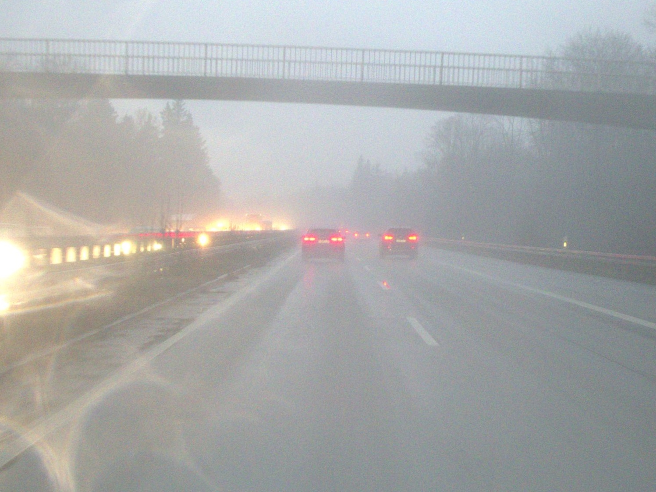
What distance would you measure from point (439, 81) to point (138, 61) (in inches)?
333

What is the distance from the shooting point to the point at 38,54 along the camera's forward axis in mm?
42069

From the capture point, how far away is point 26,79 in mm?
42861

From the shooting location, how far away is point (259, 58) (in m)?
45.9

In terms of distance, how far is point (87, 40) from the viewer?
4229cm

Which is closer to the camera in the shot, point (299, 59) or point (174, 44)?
point (174, 44)

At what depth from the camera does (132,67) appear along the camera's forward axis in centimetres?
4241

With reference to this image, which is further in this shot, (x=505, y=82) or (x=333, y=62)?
(x=333, y=62)

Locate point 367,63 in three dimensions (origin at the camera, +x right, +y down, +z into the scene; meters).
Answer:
(1.09, -5.10, 42.14)

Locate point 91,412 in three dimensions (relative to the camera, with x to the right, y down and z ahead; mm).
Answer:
(-1950, 1364, 12431)

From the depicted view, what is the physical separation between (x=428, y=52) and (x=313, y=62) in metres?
4.85

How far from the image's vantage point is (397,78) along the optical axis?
42.1 meters

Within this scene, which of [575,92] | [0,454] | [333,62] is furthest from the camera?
[333,62]

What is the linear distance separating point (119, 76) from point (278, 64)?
18.7 feet

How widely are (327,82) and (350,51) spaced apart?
1.08 m

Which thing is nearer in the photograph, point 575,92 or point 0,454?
point 0,454

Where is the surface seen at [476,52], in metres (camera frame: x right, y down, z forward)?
(4.16, -5.39, 42.12)

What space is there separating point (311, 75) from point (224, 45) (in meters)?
2.59

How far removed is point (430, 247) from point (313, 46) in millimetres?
34740

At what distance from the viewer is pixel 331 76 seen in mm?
42377

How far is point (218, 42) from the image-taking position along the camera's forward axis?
139 ft

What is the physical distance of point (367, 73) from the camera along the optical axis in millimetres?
42144

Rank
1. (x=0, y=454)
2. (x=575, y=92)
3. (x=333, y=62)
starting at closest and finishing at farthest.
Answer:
1. (x=0, y=454)
2. (x=575, y=92)
3. (x=333, y=62)
